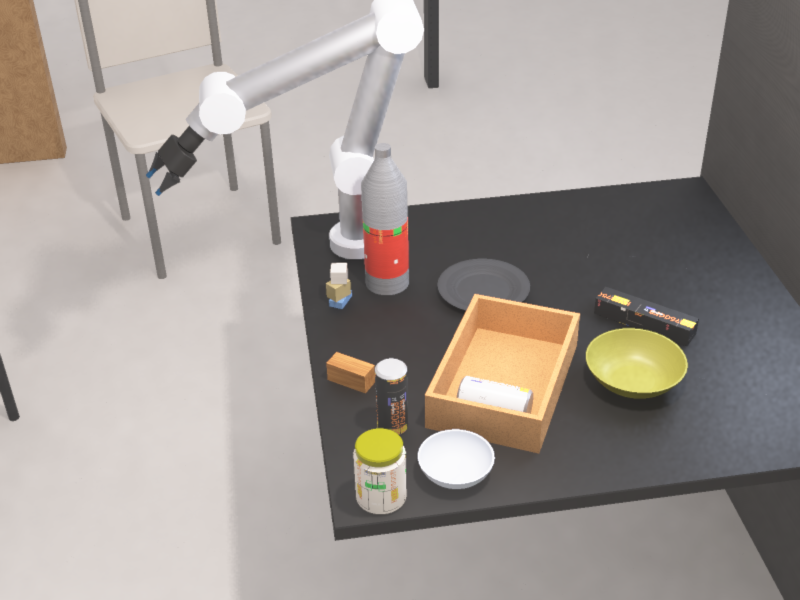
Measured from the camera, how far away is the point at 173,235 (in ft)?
11.635

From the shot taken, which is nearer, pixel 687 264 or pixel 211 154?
pixel 687 264

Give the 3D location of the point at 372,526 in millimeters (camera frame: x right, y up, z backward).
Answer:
(-43, -354, -1718)

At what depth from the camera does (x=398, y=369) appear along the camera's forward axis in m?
1.804

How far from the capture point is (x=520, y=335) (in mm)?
2075

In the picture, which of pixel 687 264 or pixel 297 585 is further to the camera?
pixel 297 585

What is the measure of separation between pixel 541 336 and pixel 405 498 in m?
0.476

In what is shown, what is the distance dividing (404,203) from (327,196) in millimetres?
1656

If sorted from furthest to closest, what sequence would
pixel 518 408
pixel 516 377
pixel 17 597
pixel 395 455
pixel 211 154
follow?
pixel 211 154, pixel 17 597, pixel 516 377, pixel 518 408, pixel 395 455

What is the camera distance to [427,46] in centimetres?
426.7

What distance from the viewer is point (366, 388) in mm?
1958

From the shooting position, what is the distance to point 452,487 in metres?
1.738

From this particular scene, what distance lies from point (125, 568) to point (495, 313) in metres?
1.056

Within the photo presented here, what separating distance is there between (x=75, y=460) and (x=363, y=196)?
1149 mm

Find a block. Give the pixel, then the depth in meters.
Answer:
[338,290], 2.139 meters

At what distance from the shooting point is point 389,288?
7.172 feet

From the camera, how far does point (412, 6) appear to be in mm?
2029

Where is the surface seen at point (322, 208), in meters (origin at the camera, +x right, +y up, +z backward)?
(-0.258, 0.305, -3.660)
